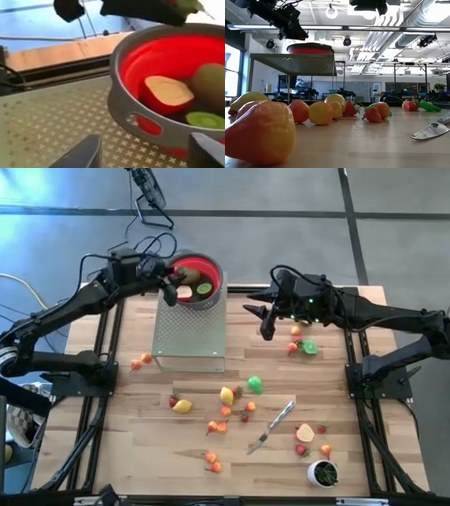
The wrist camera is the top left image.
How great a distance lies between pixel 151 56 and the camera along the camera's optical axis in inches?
15.62

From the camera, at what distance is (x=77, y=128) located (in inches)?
14.69

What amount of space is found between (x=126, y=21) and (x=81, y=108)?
92.81 inches

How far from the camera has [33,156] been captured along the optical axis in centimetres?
33.9

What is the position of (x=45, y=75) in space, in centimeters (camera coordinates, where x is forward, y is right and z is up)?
(69.1, -14.4, 1.8)

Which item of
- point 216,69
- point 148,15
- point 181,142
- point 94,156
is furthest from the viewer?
point 216,69

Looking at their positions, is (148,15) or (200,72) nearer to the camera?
(148,15)

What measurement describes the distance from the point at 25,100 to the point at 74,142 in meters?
0.10

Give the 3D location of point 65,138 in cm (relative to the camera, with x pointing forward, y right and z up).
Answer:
(35.9, -5.3, -6.2)

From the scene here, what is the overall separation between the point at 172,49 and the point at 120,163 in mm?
163

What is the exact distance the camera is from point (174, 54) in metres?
0.41

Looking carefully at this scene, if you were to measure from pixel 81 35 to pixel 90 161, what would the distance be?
2.52m

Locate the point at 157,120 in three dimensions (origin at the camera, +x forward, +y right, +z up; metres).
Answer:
(0.270, 0.039, -0.031)

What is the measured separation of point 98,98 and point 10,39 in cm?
225.8

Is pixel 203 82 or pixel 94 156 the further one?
pixel 203 82

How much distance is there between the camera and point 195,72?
0.40m

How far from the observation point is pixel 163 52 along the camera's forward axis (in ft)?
1.33

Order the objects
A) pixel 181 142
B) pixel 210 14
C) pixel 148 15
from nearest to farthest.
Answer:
pixel 181 142 → pixel 148 15 → pixel 210 14

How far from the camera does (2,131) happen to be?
36.6 cm

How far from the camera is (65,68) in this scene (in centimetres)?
70.5

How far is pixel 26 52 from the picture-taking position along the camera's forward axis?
0.78 meters

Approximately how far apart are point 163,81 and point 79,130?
0.12 meters

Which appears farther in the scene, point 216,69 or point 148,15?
point 216,69
